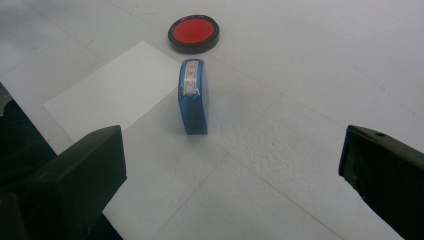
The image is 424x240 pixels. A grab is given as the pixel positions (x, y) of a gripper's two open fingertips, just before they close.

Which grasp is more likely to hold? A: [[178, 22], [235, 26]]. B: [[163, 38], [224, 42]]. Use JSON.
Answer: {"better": "B", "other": "slips"}

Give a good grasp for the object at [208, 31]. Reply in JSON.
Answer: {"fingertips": [[161, 42], [226, 32]]}

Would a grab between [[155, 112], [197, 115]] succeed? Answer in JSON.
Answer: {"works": false, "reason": "finger_hits_object"}

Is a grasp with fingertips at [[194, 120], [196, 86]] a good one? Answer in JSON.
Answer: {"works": false, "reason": "finger_hits_object"}

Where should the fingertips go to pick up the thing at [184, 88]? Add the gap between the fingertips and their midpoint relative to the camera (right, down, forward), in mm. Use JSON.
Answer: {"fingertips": [[174, 98], [218, 96]], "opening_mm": 41, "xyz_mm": [-15, -20, 202]}

